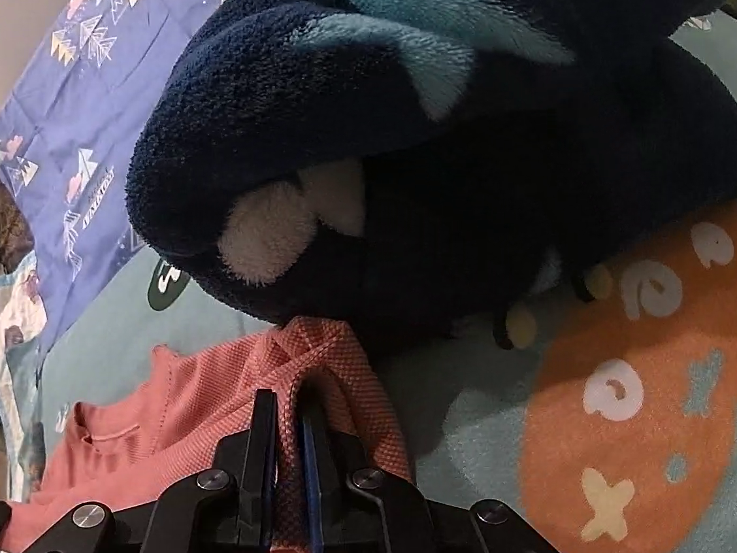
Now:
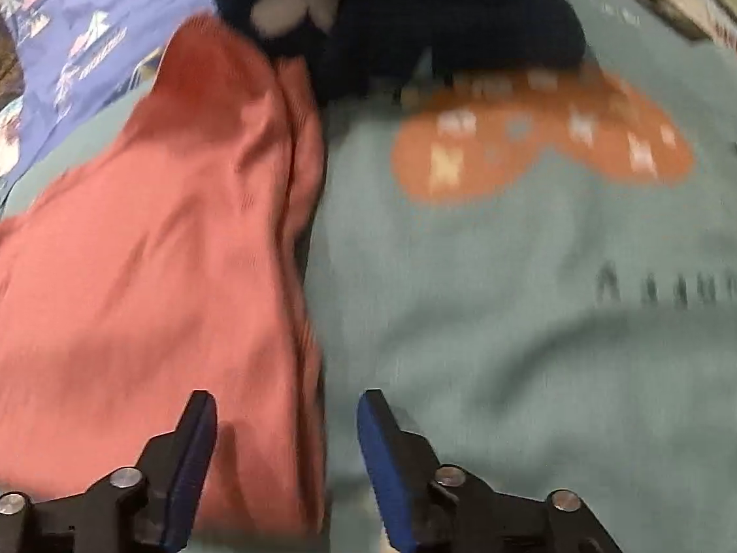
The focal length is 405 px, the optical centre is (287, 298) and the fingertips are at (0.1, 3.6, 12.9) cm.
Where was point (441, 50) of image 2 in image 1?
[564, 236]
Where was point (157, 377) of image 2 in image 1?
out of view
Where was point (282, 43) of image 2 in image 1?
[291, 280]
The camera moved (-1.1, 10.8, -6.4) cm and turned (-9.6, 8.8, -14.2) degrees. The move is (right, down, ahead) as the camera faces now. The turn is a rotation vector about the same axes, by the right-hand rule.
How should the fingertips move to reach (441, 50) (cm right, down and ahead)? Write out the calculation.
In image 1: (564, 236)
Lens distortion: too large to triangulate
Depth by eye ~ 15.9 cm
Right of the camera ~ 7.5 cm
Down from the camera ~ -12.1 cm
From the fingertips = (right, down, depth) - fingertips = (7.5, -12.1, 15.9) - (0.1, 3.6, 12.9) = (7.4, -15.7, 3.0) cm
Would closing now pinch that exact spot? no
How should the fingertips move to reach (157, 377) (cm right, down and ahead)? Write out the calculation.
In image 1: out of view, so can't triangulate
Depth by eye ~ 15.6 cm
Right of the camera ~ -5.3 cm
Down from the camera ~ 3.2 cm
From the fingertips = (right, down, depth) - fingertips = (-5.3, 3.2, 15.6) - (0.1, 3.6, 12.9) = (-5.4, -0.4, 2.7) cm
Would closing now pinch that exact spot? no
